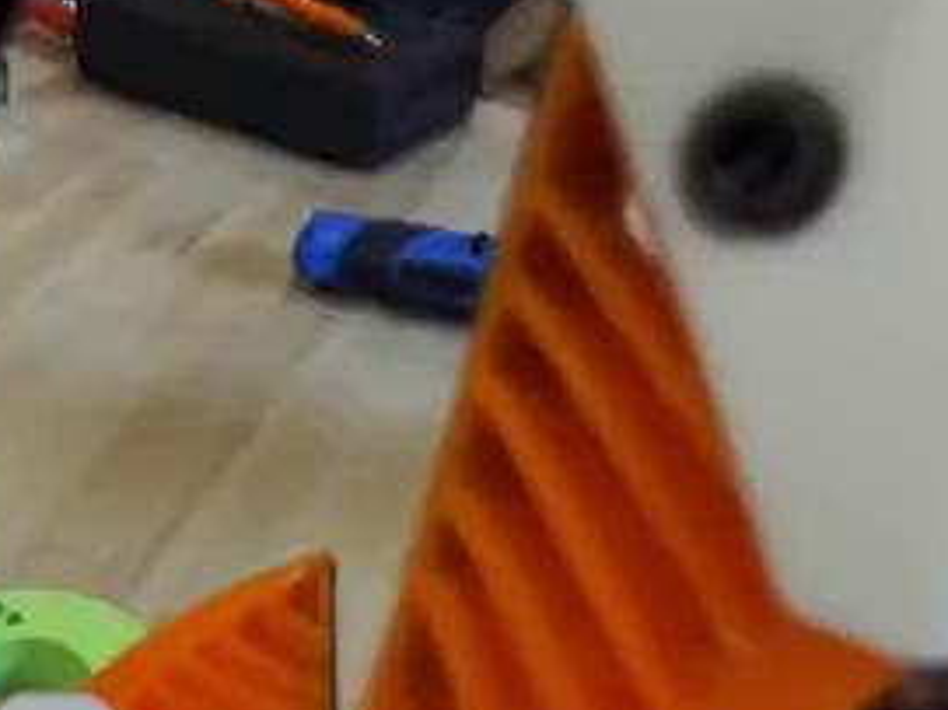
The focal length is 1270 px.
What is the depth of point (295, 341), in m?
0.602
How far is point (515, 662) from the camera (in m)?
0.117
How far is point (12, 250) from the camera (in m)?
0.641
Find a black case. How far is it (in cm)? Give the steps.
Pixel: (183, 50)
Edge pixels: (79, 34), (471, 107)
Size in the image = sqrt((471 - 79)^2 + (107 - 34)^2) = 399 px
Real size: about 26.6 cm
Distance from the camera = focal length * real size / size in the image = 1270 * 26.6 / 399 = 84.7 cm
